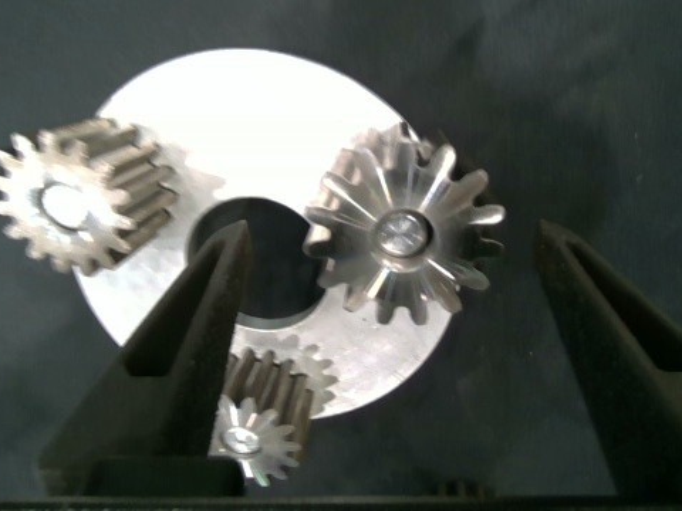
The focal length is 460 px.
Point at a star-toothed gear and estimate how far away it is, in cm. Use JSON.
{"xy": [84, 203], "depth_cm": 12.4}
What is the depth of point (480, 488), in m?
0.201
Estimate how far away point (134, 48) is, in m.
0.140
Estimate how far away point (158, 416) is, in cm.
7.1
